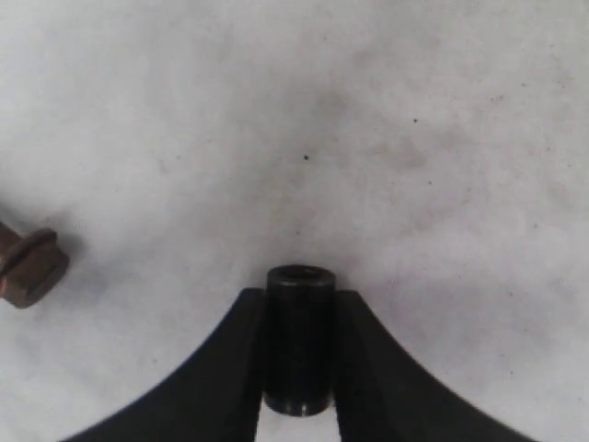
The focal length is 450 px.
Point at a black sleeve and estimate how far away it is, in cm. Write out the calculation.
Pixel: (300, 355)
Edges: (297, 416), (301, 265)
Size in the image = sqrt((301 - 297)**2 + (416 - 265)**2) = 151 px
Actual size ~ 3.6 cm
Depth = focal length * actual size / size in the image = 450 * 3.6 / 151 = 10.7 cm
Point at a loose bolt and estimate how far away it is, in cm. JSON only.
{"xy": [28, 268], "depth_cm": 10.4}
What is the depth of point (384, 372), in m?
0.078
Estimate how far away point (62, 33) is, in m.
0.110
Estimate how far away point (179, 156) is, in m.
0.116
